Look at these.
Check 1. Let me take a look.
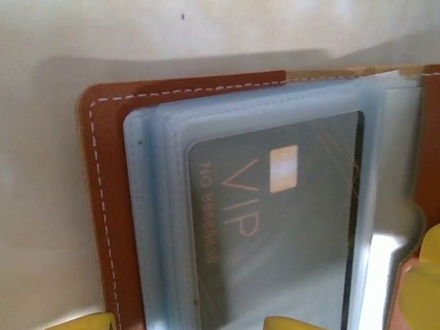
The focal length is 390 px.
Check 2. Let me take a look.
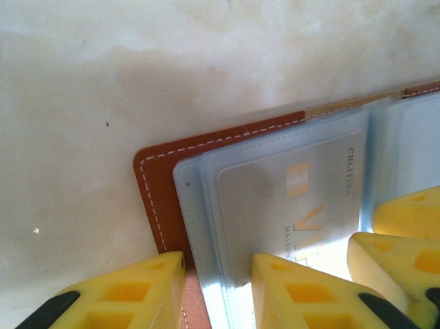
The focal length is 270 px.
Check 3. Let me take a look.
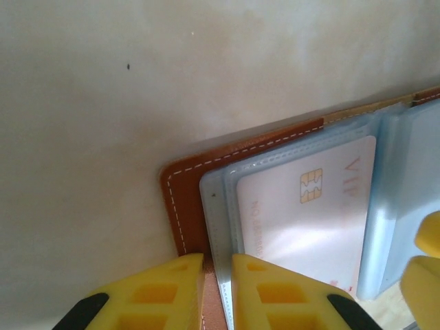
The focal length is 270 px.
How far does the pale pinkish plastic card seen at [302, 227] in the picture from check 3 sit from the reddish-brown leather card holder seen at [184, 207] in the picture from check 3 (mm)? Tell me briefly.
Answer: I'd say 45 mm.
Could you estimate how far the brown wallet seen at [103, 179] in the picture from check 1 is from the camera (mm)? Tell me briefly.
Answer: I'd say 83 mm.
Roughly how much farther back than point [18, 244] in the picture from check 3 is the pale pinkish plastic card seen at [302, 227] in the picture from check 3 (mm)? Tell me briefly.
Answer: Approximately 30 mm.
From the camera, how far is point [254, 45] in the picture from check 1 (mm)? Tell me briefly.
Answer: 106 mm, roughly.
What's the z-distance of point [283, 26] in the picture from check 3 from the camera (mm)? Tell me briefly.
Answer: 74 mm, roughly.
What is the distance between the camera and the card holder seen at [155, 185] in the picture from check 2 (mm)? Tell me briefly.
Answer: The card holder seen at [155, 185] in the picture from check 2 sits about 82 mm away.
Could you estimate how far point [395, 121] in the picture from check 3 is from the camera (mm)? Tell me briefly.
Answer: Point [395, 121] in the picture from check 3 sits about 93 mm away.
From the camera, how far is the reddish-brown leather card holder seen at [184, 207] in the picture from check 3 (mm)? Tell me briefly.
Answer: Roughly 81 mm.
